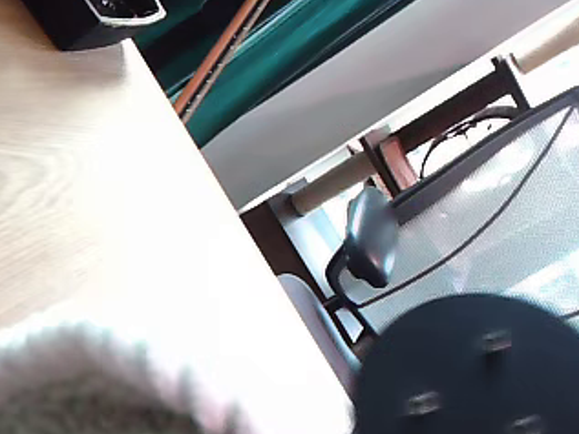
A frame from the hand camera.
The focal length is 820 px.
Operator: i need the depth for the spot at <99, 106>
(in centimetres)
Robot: 60.5 centimetres or so.
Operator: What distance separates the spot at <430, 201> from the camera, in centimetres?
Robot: Its depth is about 128.3 centimetres.
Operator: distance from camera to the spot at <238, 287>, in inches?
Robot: Estimated at 25.2 inches.
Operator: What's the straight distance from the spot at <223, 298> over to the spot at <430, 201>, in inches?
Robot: It comes to 28.6 inches.
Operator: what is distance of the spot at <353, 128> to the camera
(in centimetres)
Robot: That's 196.3 centimetres.
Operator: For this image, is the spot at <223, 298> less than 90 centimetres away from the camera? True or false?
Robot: True
